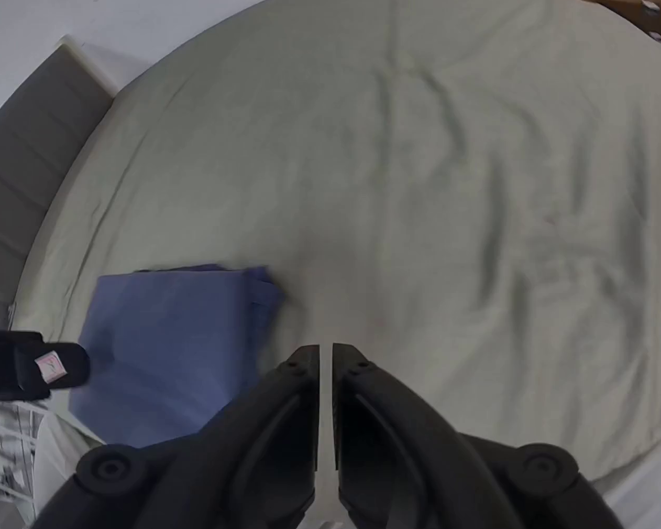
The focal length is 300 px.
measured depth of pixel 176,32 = 77 centimeters.
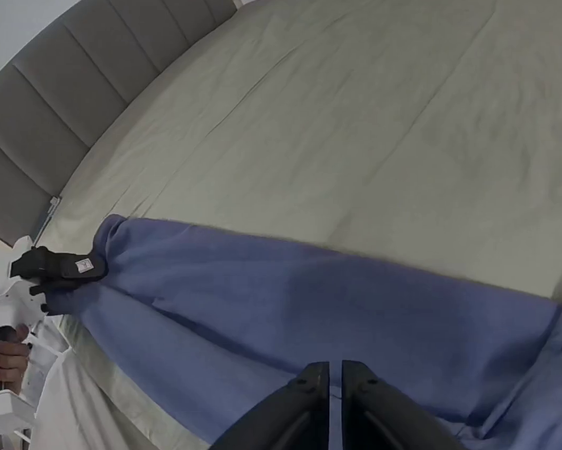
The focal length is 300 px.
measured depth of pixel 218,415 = 18 centimeters.
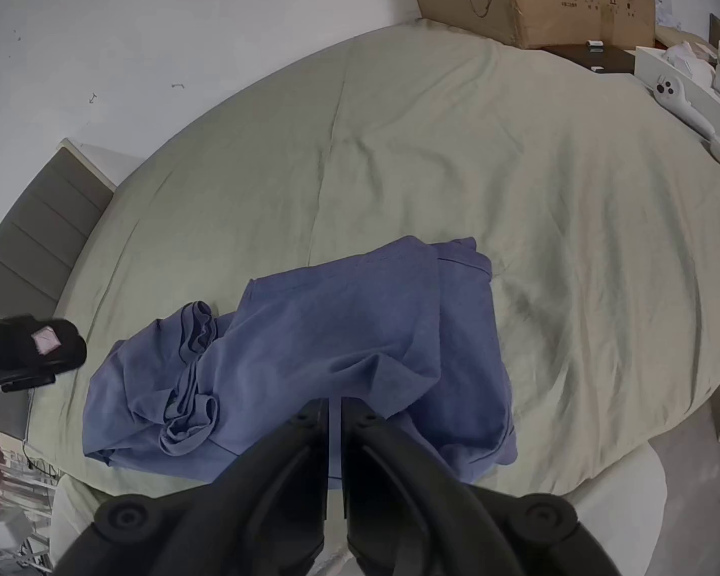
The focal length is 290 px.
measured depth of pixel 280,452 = 7 centimeters.
